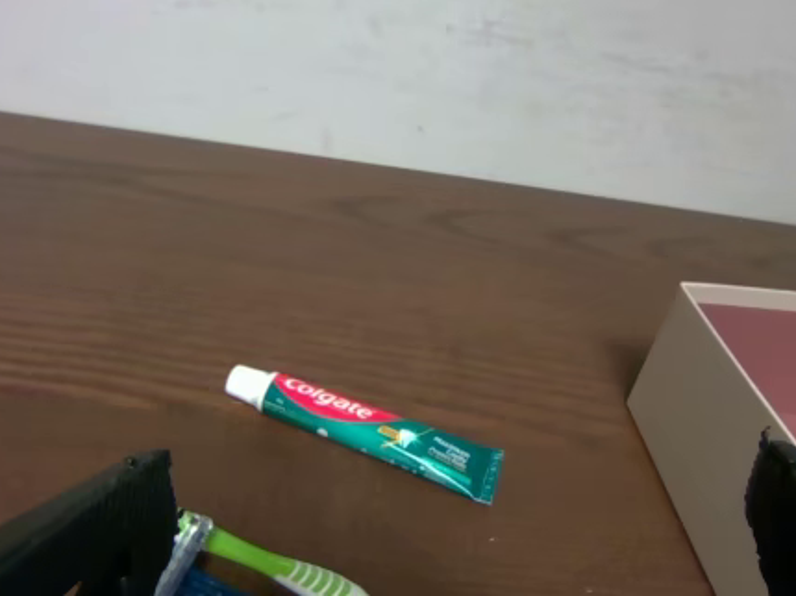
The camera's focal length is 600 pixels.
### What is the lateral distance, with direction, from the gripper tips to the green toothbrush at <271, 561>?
Taken left-right from the claw, the green toothbrush at <271, 561> is located 72 millimeters to the left.

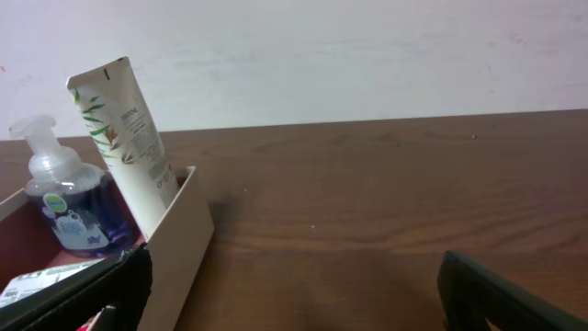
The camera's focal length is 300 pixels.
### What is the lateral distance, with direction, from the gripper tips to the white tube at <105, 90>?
Taken left-right from the claw, the white tube at <105, 90> is located 144 millimeters to the left.

